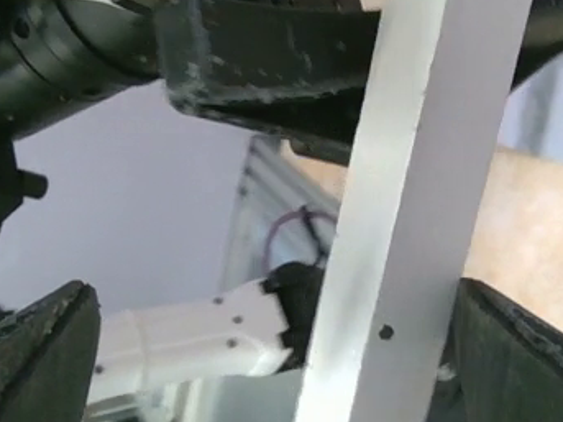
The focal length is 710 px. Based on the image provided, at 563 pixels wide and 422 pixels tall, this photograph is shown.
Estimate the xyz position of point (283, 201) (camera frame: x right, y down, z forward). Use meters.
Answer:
(0.002, -0.012, 0.831)

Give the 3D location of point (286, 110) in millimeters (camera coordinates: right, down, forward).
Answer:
(1, -22, 159)

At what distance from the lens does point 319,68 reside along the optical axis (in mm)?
147

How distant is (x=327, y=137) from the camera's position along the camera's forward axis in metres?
0.171

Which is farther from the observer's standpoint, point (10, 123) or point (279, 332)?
point (279, 332)

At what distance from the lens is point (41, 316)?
116 mm

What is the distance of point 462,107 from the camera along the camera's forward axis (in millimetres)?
132

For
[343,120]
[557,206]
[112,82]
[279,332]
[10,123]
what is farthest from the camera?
[279,332]

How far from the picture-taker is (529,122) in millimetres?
527

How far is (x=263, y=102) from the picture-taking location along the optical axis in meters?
0.152

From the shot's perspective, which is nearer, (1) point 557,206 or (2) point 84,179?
(1) point 557,206

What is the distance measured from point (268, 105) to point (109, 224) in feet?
2.346

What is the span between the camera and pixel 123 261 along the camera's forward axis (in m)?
0.874

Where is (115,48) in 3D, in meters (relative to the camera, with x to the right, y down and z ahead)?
(-0.046, -0.045, 0.197)

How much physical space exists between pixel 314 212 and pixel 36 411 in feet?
2.183

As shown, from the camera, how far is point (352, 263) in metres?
0.143

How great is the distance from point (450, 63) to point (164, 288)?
0.824 meters

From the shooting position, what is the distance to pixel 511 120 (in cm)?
54.1

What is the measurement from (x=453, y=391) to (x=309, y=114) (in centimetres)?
49.9

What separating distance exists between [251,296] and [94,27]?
1.297 ft

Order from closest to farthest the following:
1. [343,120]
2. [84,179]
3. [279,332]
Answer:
[343,120], [279,332], [84,179]

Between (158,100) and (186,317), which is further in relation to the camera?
(158,100)

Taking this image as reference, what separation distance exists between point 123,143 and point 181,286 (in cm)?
22.6
